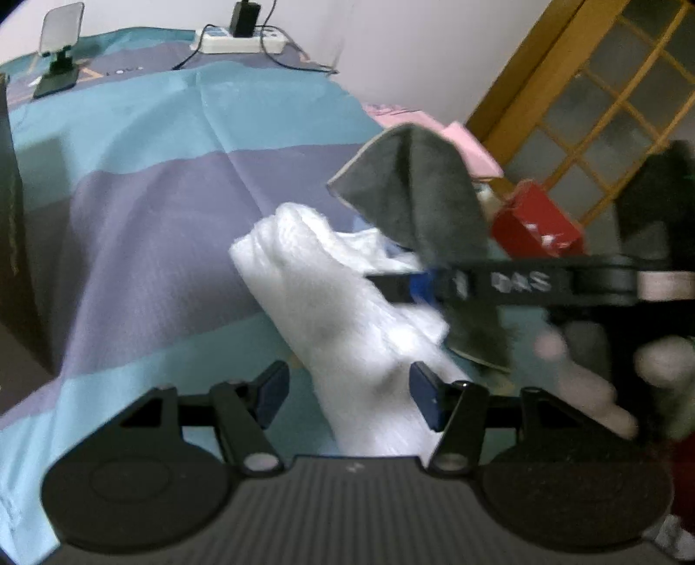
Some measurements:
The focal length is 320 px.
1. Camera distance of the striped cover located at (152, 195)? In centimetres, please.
20.5 centimeters
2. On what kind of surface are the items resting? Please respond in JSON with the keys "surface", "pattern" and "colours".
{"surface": "fabric covering", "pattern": "striped", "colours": ["teal", "purple"]}
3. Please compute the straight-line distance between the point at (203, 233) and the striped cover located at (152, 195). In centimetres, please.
5.8 centimeters
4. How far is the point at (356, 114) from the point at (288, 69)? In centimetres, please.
15.8 centimeters
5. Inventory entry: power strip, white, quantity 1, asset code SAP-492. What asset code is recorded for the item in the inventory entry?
SAP-492
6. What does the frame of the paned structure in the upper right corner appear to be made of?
Wood
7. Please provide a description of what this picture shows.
A black two-fingered gripper is positioned over a white cloth on a teal and purple striped fabric surface, while another dark device at the right reaches towards the cloth, with a grey cloth, a red item and a power strip farther back.
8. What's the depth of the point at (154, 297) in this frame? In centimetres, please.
16.7 centimeters
